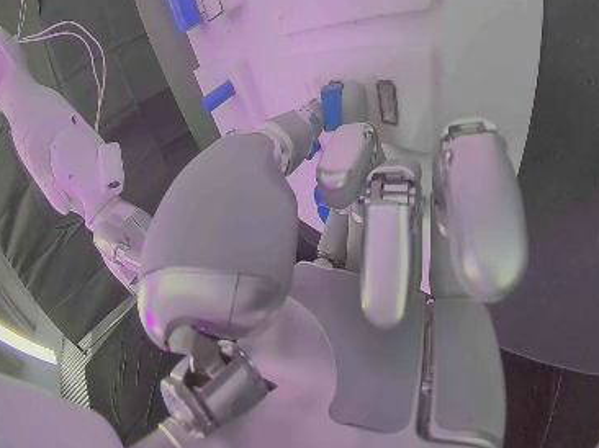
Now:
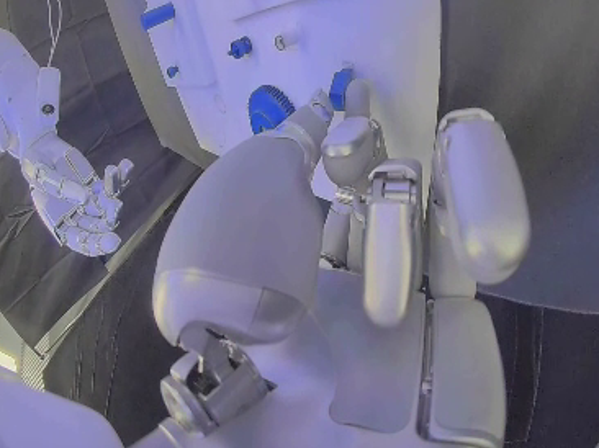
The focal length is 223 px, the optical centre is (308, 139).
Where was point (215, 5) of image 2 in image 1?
[281, 100]
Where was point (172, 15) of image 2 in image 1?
[231, 93]
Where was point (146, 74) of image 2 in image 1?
[195, 110]
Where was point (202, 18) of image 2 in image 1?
[265, 102]
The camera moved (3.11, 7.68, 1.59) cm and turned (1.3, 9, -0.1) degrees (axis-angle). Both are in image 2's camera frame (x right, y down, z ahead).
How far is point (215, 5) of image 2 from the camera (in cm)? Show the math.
Match in image 1: (281, 100)
Lens distortion: too large to triangulate
Depth ≈ 18.7 cm
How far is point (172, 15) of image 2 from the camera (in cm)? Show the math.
Match in image 1: (231, 93)
Lens distortion: too large to triangulate
Depth ≈ 21.1 cm
